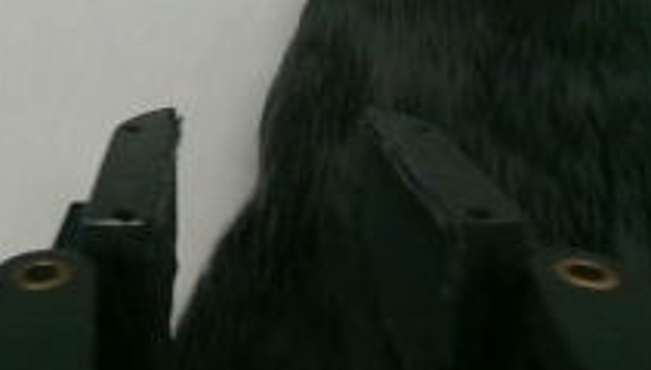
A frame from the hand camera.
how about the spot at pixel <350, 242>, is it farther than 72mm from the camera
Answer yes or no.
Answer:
Yes.
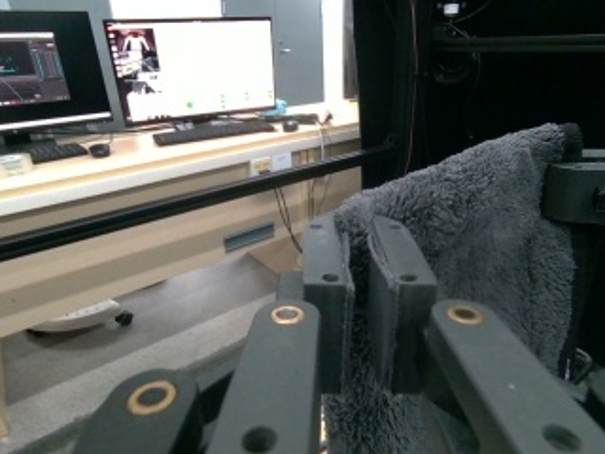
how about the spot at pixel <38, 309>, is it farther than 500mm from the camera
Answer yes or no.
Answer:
Yes.
